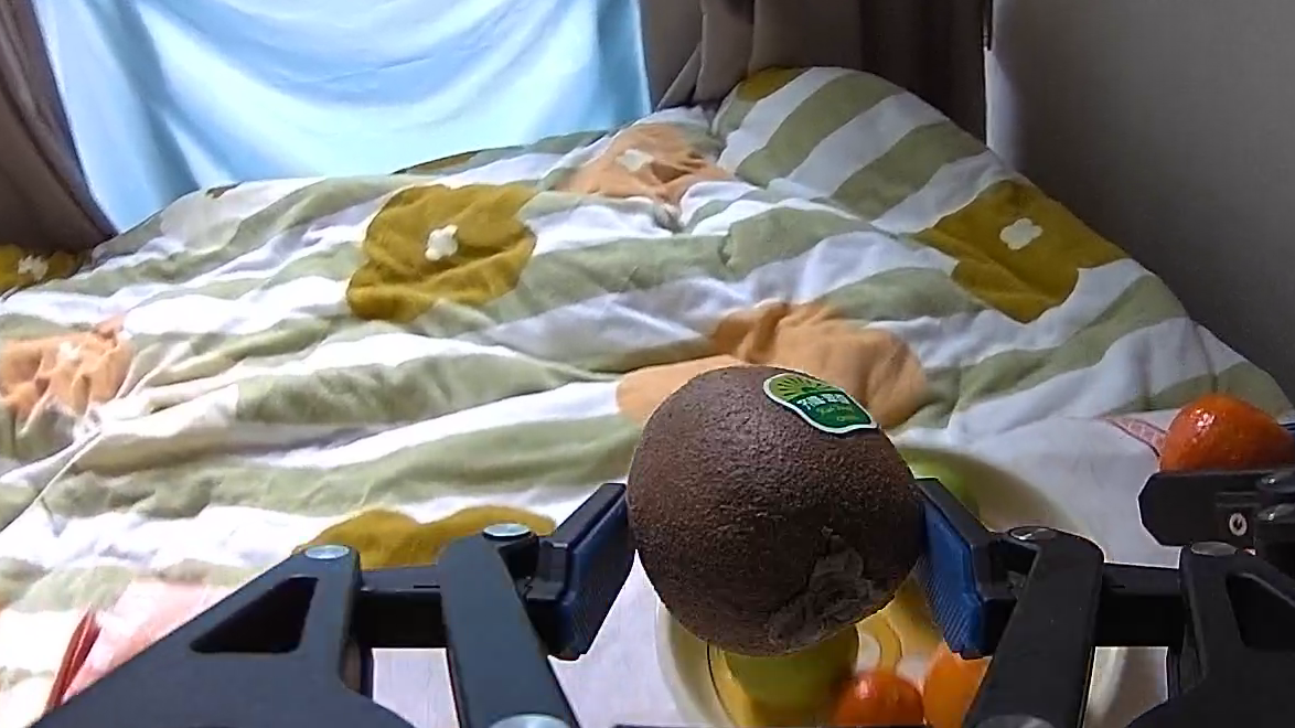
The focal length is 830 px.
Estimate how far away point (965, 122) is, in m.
1.471
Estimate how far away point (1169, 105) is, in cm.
100.8
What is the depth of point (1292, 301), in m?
0.862
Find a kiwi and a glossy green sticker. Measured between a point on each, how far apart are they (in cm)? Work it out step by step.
Kiwi: at (774, 517), depth ≈ 11.9 cm
Glossy green sticker: at (820, 402), depth ≈ 13.4 cm
Offset across the image ≈ 1.7 cm
Depth offset = 13.4 − 11.9 = 1.5 cm
Straight-line distance = √(offset across the image² + depth offset²) = √(1.7² + 1.5²) = 2.3 cm
